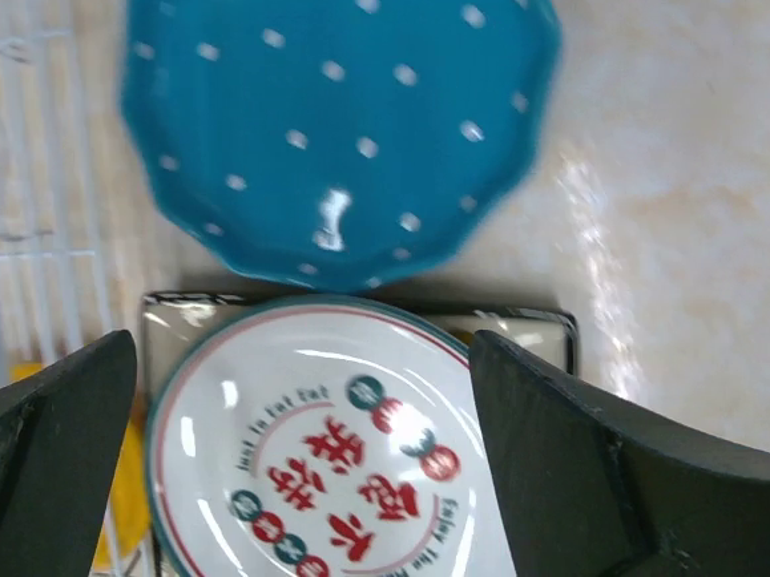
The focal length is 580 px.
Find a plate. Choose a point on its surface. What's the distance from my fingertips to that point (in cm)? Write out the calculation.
Where the fingertips would meet: pixel (303, 341), depth ≈ 14.9 cm
Plate: pixel (339, 59), depth ≈ 26.3 cm
Forward = object depth − fingertip depth = 26.3 − 14.9 = 11.4 cm
Right of the fingertips ≈ 1.4 cm
Down from the fingertips ≈ -11.3 cm
Straight-line distance = √(forward² + right² + down²) = √(11.4² + 1.4² + (-11.3)²) = 16.1 cm
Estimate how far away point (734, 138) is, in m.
0.240
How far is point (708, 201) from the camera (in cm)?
24.6
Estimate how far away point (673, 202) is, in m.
0.250
